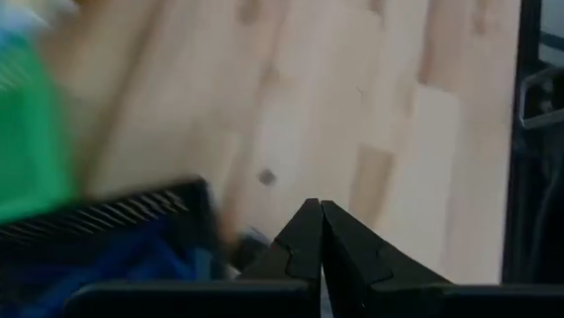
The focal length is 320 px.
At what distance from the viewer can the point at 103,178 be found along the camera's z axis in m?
0.27

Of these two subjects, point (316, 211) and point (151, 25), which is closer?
point (316, 211)

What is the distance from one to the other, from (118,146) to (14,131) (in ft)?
0.23

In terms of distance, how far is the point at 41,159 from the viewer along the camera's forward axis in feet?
0.74

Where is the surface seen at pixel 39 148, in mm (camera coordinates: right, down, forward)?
(-170, -8, 225)

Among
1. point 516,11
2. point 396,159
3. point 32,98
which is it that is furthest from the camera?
point 516,11

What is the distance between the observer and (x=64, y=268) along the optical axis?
0.23m

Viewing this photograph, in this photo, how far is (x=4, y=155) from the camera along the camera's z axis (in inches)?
9.15

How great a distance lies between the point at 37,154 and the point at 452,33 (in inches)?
16.40

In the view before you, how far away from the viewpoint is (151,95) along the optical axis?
0.933 feet

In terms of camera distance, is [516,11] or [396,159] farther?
[516,11]

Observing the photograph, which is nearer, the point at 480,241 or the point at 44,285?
the point at 44,285

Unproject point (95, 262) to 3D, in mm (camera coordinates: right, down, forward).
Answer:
(-137, 76, 234)

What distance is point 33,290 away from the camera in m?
0.22

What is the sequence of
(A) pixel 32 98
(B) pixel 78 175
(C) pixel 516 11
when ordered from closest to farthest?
1. (A) pixel 32 98
2. (B) pixel 78 175
3. (C) pixel 516 11

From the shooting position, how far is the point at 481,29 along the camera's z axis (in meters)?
0.37

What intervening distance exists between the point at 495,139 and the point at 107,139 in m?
0.38

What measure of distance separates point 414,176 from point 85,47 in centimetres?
32.6

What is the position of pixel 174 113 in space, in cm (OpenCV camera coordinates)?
(-9.5, -4.0, 28.5)

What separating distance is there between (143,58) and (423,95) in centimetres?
27.5

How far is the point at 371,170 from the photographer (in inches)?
11.96

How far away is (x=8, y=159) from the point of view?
23.2 cm

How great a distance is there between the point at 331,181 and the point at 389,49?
0.518 ft
